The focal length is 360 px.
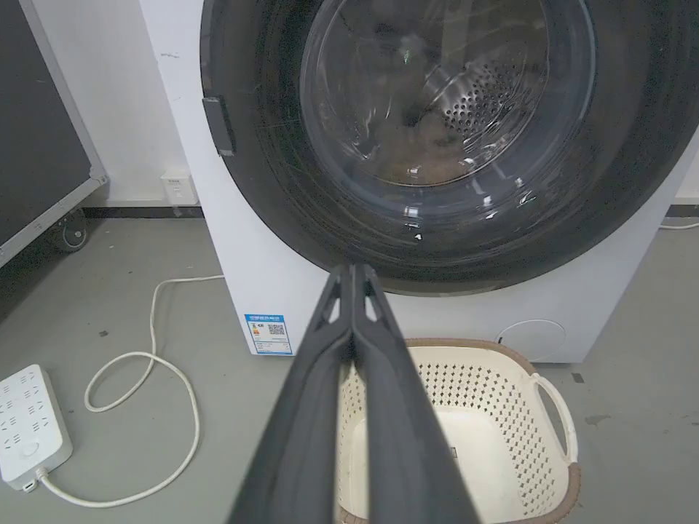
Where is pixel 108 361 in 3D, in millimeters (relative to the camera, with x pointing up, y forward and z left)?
(-206, 738, 497)

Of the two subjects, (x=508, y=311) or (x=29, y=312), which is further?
(x=29, y=312)

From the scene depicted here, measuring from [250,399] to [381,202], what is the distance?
0.429 metres

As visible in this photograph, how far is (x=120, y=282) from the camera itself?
0.945 meters

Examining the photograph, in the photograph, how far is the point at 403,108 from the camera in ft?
1.398

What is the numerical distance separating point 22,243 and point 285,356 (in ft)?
2.340

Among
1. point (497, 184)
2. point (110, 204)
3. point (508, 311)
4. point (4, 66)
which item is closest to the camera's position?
point (497, 184)

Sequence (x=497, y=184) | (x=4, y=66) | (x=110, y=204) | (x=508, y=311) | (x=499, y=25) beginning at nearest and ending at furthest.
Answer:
(x=499, y=25), (x=497, y=184), (x=508, y=311), (x=4, y=66), (x=110, y=204)

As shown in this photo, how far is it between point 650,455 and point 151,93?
4.339 ft

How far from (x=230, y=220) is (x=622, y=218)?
0.484 meters

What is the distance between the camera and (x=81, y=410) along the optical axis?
654 mm

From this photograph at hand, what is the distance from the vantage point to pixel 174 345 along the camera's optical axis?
2.494ft

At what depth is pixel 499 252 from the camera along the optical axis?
0.434 meters

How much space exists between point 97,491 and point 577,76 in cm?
85.5

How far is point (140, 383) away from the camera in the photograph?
27.17 inches

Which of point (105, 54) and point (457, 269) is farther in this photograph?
point (105, 54)

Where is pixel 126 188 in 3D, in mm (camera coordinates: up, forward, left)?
(236, 1134, 714)

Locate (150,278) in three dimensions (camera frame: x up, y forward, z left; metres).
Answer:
(-0.044, 0.944, 0.525)

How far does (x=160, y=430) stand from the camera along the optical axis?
0.614 meters

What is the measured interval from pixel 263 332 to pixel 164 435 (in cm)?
23.3

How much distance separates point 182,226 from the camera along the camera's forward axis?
3.725 feet

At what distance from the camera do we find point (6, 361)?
0.755 m

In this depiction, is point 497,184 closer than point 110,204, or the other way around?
point 497,184
